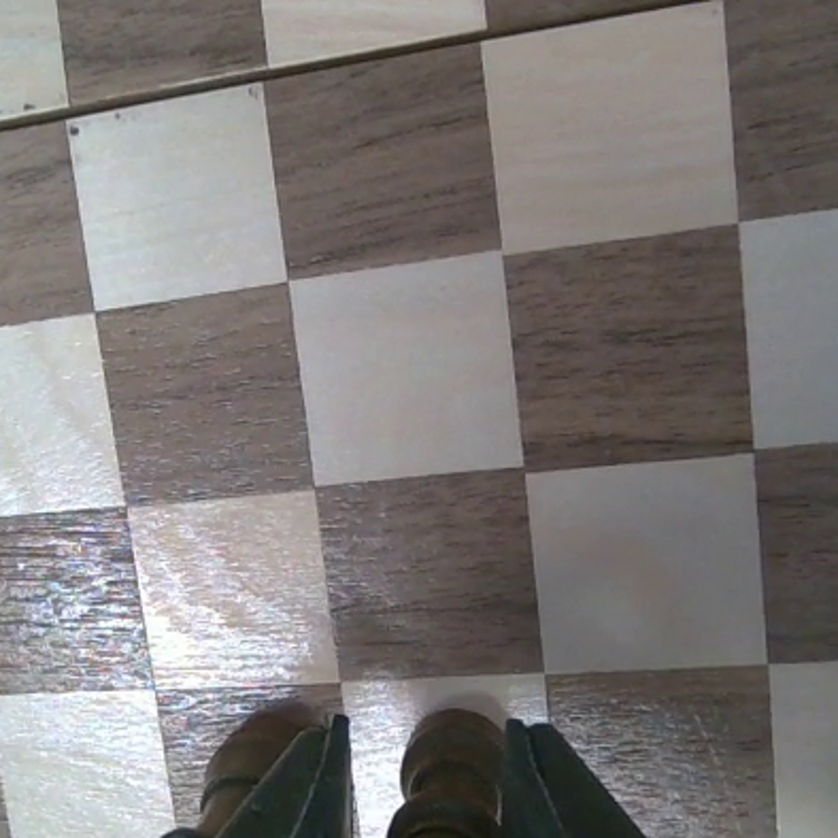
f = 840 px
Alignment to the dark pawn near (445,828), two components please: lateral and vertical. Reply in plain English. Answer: Roughly 0.2cm right and 0.7cm down.
